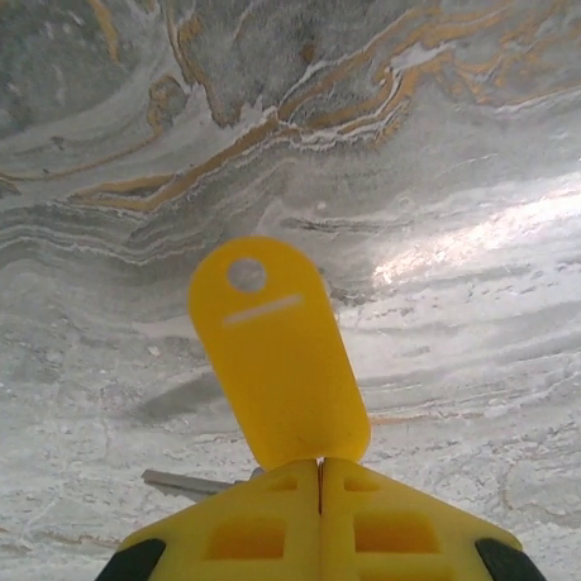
Advance the TCP 2.6 centimetres along its approach direction: would it remain short of the yellow tag seen at (272, 339)?
=> No
camera view, up or down, to get the fingers pointed at the yellow tag seen at (272, 339)
=> Up
Left/right offset of the yellow tag seen at (272, 339) with respect to the end effector?
=> Left: 0.9 centimetres
